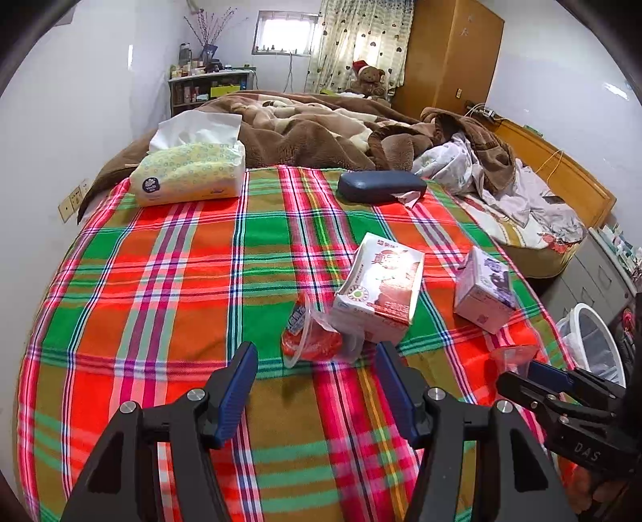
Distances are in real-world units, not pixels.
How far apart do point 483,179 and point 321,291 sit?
93.6 centimetres

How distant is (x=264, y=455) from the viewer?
0.351 feet

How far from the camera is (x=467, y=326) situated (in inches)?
7.37

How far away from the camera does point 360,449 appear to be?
116 millimetres

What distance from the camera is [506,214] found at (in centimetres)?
69.8

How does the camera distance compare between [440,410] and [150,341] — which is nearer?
[440,410]

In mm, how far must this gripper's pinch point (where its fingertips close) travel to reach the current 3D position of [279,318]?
48

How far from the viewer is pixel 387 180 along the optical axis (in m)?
0.304

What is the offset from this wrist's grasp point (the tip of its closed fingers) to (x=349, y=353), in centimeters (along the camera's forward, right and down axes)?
(2.6, 2.1, 1.2)

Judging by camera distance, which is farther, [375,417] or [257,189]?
[257,189]

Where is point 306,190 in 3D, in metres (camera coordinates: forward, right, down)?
(0.292, -0.015, -0.112)

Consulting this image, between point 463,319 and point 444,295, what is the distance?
0.095ft

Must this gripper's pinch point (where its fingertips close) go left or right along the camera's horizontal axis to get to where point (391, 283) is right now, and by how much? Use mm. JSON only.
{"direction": "right", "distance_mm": 49}

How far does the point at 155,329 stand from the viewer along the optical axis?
0.144 metres

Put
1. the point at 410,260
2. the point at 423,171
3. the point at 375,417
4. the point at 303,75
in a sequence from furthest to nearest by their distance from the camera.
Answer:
the point at 303,75 > the point at 423,171 > the point at 410,260 > the point at 375,417

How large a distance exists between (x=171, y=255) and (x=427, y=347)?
22.6 centimetres

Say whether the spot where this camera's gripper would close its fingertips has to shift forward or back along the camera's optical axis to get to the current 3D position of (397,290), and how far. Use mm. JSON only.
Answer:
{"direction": "forward", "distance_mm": 26}

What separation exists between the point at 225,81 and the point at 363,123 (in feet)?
5.561

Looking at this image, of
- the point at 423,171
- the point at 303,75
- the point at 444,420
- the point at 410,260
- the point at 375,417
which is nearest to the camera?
the point at 444,420

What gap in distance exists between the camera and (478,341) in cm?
17.7

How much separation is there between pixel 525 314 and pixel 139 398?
36.3 centimetres

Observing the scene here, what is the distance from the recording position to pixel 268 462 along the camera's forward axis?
104mm

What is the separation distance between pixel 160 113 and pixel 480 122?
101.94 inches

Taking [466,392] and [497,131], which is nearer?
[466,392]

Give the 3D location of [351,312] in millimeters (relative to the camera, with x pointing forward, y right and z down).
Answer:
(150, 20, 19)

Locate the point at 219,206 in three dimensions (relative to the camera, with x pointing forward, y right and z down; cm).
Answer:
(25.2, -11.1, -8.4)

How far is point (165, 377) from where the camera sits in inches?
4.88
